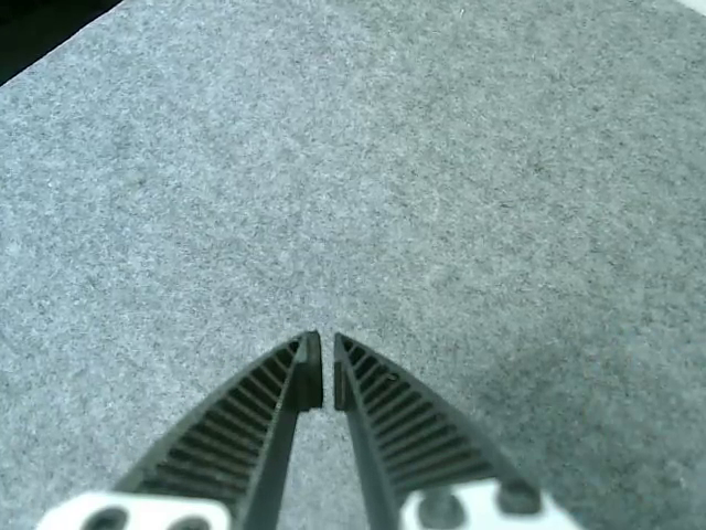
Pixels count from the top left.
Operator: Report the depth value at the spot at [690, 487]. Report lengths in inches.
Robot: ~10.0 inches.
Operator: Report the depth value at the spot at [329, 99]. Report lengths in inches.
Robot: ~13.4 inches.
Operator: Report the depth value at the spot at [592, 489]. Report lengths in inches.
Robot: ~10.0 inches.
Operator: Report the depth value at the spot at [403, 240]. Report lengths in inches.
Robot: ~12.0 inches.
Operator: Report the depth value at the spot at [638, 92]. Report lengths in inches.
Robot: ~13.4 inches.
